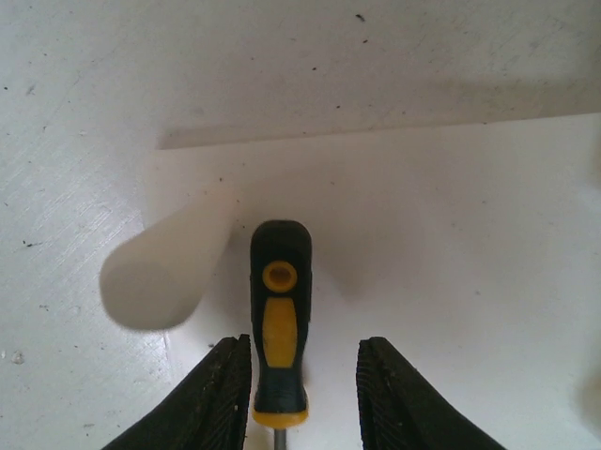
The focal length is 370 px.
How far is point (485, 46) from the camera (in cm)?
11.4
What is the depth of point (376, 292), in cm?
11.8
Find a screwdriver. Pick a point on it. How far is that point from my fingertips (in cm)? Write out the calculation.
Where the fingertips would meet: at (309, 358), depth ≈ 9.5 cm
Screwdriver: at (280, 244), depth ≈ 8.7 cm
Forward = object depth - fingertip depth = 8.7 - 9.5 = -0.8 cm
Right of the fingertips ≈ -0.7 cm
Down from the fingertips ≈ -3.0 cm
Total distance = sqrt(forward^2 + right^2 + down^2) = sqrt((-0.8)^2 + (-0.7)^2 + (-3.0)^2) = 3.2 cm
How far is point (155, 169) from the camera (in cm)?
11.2
